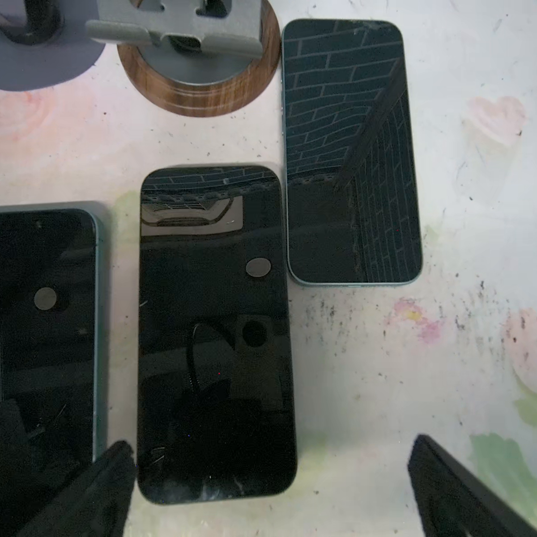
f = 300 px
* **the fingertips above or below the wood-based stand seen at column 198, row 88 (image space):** below
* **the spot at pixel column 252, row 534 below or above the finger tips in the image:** below
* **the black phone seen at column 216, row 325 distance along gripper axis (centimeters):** 6.0
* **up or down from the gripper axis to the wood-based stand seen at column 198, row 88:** up
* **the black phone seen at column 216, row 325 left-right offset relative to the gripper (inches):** 0.9 left
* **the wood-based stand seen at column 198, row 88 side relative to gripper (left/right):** left
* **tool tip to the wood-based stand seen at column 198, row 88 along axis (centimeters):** 13.1
